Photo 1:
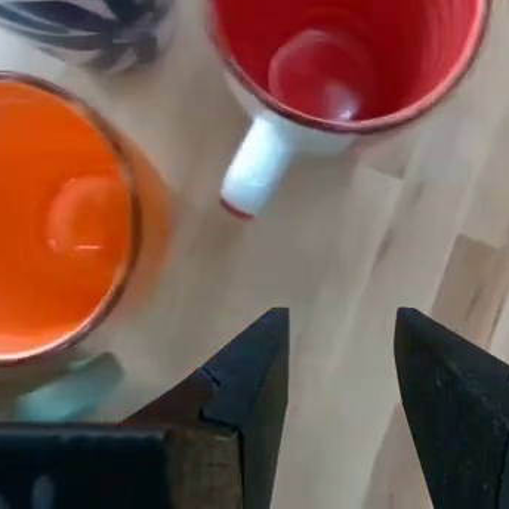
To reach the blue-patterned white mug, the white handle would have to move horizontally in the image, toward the left.
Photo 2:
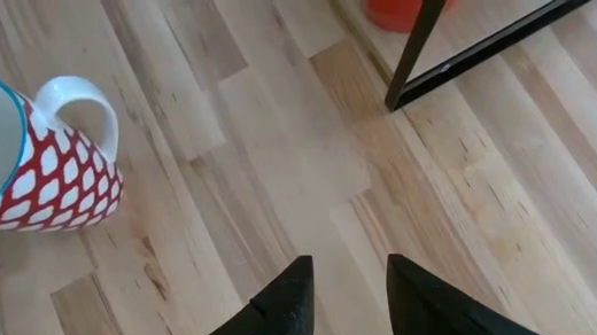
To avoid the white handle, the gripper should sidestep right.
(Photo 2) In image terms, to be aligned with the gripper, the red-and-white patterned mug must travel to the right.
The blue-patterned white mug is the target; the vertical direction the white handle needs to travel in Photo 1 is up.
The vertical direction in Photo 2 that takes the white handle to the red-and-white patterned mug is down.
